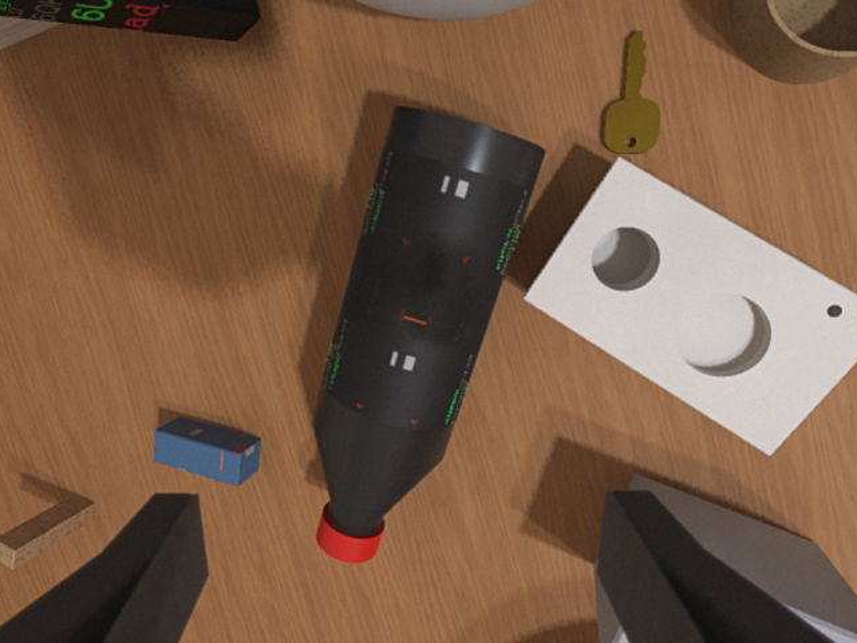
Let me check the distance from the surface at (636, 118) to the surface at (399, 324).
12.6 centimeters.
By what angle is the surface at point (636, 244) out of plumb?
89°.
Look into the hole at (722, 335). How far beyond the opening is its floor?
0.8 centimeters.
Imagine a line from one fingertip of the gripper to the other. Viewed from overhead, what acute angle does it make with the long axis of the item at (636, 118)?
89°.
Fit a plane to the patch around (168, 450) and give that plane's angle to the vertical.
90°.
